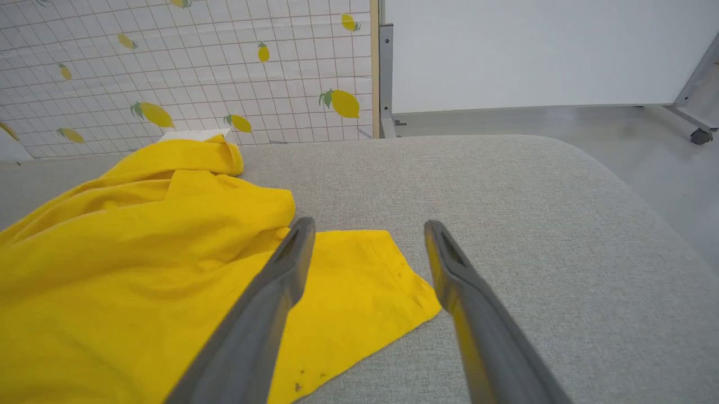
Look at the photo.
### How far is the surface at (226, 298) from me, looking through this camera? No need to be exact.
That's 20 centimeters.

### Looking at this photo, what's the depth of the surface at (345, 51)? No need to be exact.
The depth is 71 centimeters.

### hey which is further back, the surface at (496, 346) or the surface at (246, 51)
The surface at (246, 51) lies farther out.

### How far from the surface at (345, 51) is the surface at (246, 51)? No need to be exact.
About 26 centimeters, straight-line.

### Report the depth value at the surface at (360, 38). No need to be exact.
Estimated at 69 centimeters.

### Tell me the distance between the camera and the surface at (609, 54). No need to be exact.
Close to 86 centimeters.

